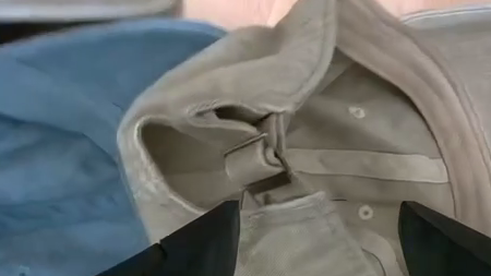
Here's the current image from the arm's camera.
In the end effector's own frame, reaching the tan hat at pixel (x=345, y=112) takes a move of 0.028 meters right, 0.010 meters up and 0.099 meters forward.
